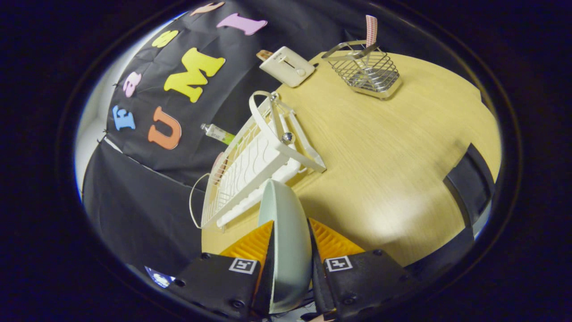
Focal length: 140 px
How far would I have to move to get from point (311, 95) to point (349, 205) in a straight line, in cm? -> 33.9 cm
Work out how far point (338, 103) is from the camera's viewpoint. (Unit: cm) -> 25.5 cm
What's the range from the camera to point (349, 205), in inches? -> 5.9 in
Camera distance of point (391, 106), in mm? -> 159 mm
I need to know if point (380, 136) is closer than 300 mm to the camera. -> Yes
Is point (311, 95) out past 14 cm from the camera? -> Yes
